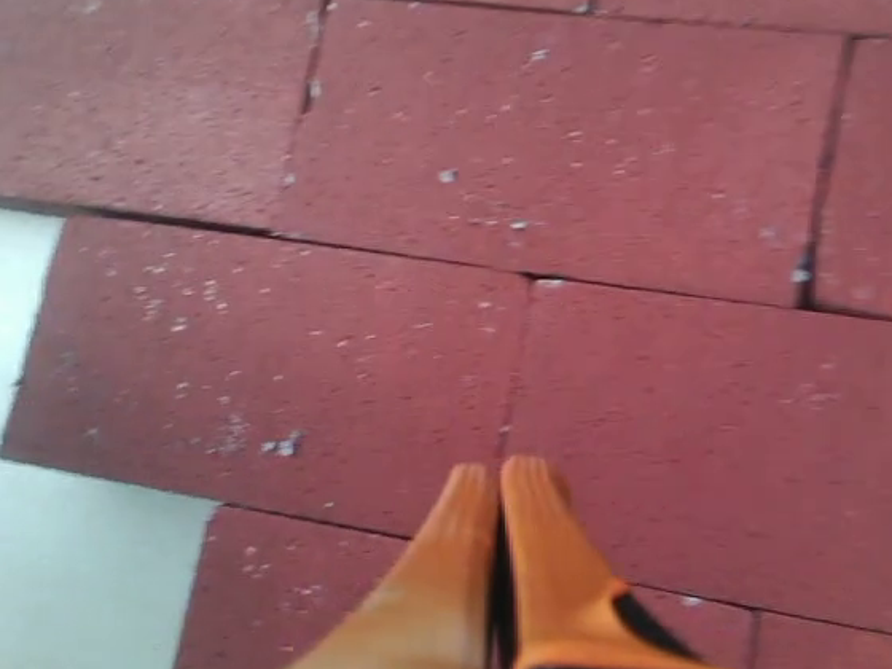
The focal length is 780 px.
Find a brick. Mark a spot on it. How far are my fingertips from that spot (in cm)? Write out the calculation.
Where the fingertips would meet: at (503, 520), depth: about 12.0 cm
Brick: at (642, 155), depth: about 34.7 cm
Forward = object depth - fingertip depth = 34.7 - 12.0 = 22.7 cm
Right of the fingertips: about 6.0 cm
Down from the fingertips: about -10.1 cm
Straight-line distance = sqrt(forward^2 + right^2 + down^2) = sqrt(22.7^2 + 6.0^2 + (-10.1)^2) = 25.6 cm
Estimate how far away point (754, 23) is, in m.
0.346
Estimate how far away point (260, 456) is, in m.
0.355
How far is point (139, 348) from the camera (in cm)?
37.2
